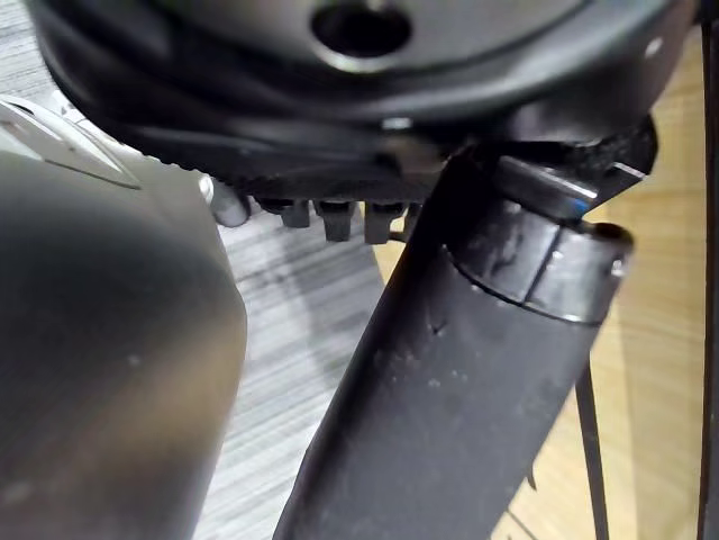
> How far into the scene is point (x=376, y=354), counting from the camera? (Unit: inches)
2.6 in
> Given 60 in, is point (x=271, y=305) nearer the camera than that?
yes
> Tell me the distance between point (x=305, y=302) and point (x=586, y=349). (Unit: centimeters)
66.5 cm
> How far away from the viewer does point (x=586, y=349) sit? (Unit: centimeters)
6.3 cm
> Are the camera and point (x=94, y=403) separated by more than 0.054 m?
yes
